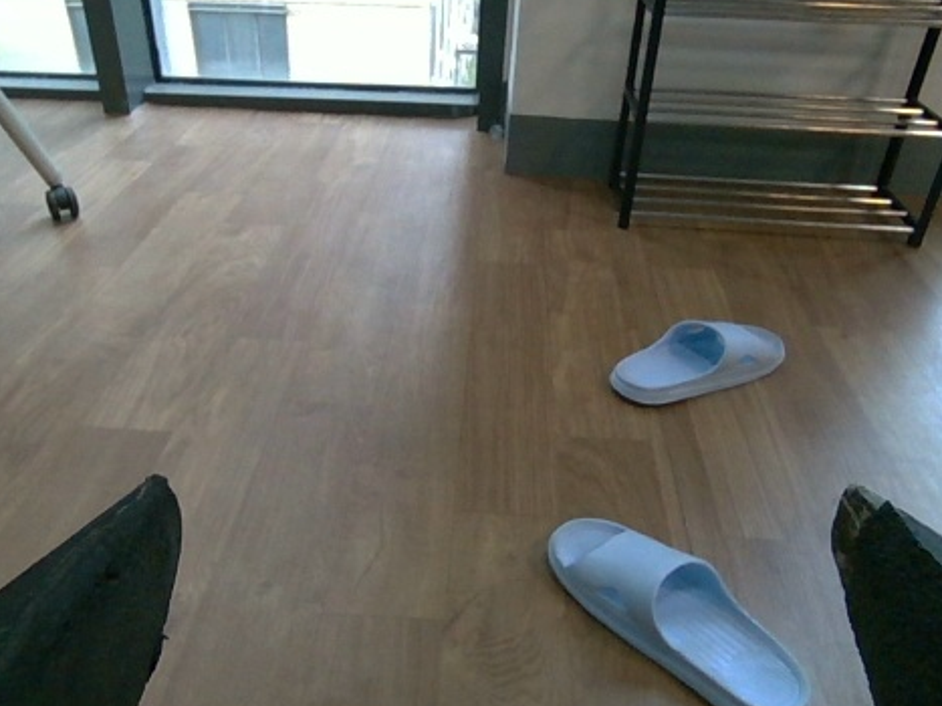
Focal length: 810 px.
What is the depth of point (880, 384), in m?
0.986
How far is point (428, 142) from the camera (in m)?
1.744
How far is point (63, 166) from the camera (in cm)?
153.9
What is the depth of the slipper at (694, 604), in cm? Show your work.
True size ≈ 9.0 cm
Opposite edges: (654, 659), (718, 573)
Size in pixels = sqrt((718 - 654)^2 + (659 - 573)^2) = 107 px
Distance = focal length * true size / size in pixels = 810 * 9.0 / 107 = 68.1 cm
